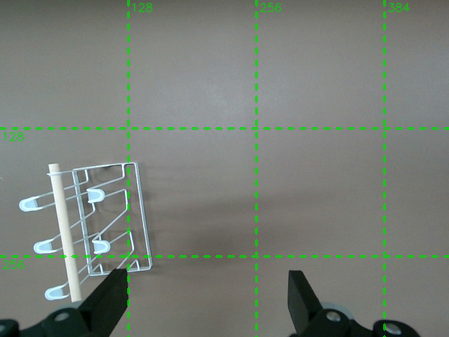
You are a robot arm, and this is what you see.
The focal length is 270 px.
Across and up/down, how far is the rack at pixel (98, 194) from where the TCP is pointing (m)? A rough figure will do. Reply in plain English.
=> Shift it 0.18 meters to the left and 0.01 meters up.
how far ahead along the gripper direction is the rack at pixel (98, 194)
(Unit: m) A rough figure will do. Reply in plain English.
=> About 0.23 meters along the axis.
